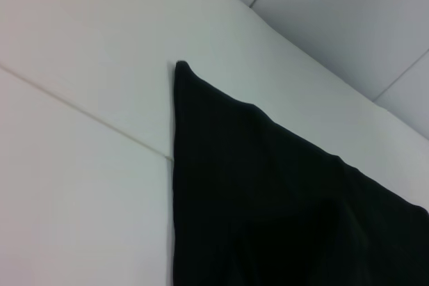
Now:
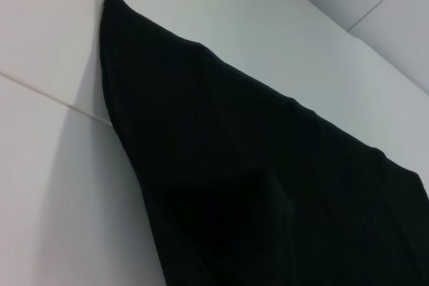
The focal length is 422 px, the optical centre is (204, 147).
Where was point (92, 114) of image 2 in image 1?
[176, 158]
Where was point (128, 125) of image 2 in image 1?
[206, 169]
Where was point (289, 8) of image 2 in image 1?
[319, 80]
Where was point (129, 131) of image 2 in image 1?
[208, 174]
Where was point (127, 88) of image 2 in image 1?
[201, 139]
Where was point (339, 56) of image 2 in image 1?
[369, 122]
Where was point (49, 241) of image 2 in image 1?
[157, 260]
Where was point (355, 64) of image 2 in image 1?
[385, 130]
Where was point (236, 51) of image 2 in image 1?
[281, 113]
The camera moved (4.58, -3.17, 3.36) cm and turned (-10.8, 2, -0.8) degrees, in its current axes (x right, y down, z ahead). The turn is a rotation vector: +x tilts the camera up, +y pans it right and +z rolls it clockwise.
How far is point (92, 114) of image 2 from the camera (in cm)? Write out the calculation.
In image 1: (176, 158)
Lens distortion: small
Without the rotation = (176, 158) rotated by (10.8, -2, 0.8) degrees = (161, 77)
Shift in x = 161 - 92 = 69 px
Pixels from centre = 161 - 204 = -43 px
Depth = (focal length * move right - pixels from centre * move ahead) / shift = (422 * 4.58 - (-43) * 3.36) / 69 = (1932.76 - (-144.48)) / 69 = 2077.24 / 69 = 30.1 cm
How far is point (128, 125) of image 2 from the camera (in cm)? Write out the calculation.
In image 1: (206, 169)
Lens distortion: small
Without the rotation = (206, 169) rotated by (10.8, -2, 0.8) degrees = (191, 89)
Shift in x = 191 - 128 = 63 px
Pixels from centre = 191 - 204 = -13 px
Depth = (focal length * move right - pixels from centre * move ahead) / shift = (422 * 4.58 - (-13) * 3.36) / 63 = (1932.76 - (-43.68)) / 63 = 1976.44 / 63 = 31.4 cm
